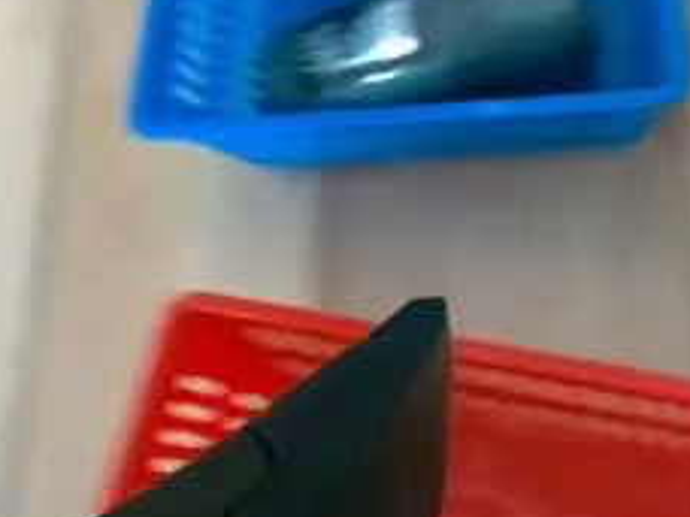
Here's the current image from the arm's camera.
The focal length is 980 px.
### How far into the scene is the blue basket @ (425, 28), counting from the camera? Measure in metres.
0.282 metres

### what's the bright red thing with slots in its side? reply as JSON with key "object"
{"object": "plastic basket"}

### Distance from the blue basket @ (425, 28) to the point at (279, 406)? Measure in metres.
0.216 metres

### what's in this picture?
A dark gripper part reaches over a red plastic basket, with a blue basket holding a shiny dark green object behind it on a pale surface.

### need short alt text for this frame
Blurry wrist-camera view of a red basket and a blue basket with a shiny dark green item in it.

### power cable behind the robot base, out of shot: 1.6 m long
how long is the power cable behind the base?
The power cable is 1.6 m long.

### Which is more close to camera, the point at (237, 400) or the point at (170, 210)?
The point at (237, 400)

